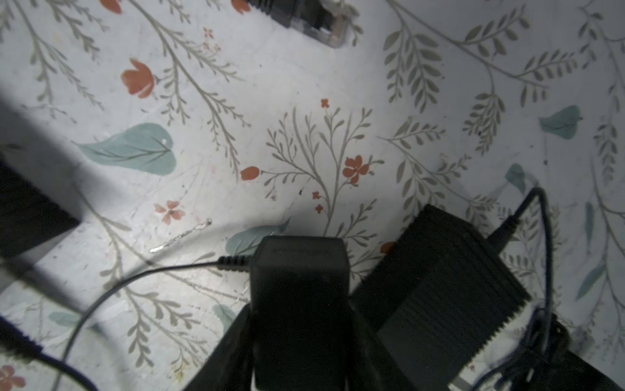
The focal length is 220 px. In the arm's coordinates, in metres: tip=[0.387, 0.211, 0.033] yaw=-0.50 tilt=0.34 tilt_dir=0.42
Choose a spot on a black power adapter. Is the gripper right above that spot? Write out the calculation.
Black power adapter: at (299, 287)
Where the gripper would land: (298, 316)
Offset right in the image ≈ -0.003 m
Offset up in the image ≈ 0.024 m
Image right, in the arm's axes = (cos(yaw), sin(yaw)) = (cos(-0.50), sin(-0.50)) = (0.878, -0.479)
Image up, in the arm's axes = (-sin(yaw), cos(yaw)) = (0.479, 0.878)
Move = offset right × image right + offset up × image up = -0.003 × (0.878, -0.479) + 0.024 × (0.479, 0.878) = (0.009, 0.023) m
New position = tip + move = (0.387, 0.211) + (0.009, 0.023) = (0.396, 0.234) m
Length of the move = √(0.009² + 0.023²) = 0.025 m
Lined up (within 0.02 m)? 0.025 ≥ 0.02, so no
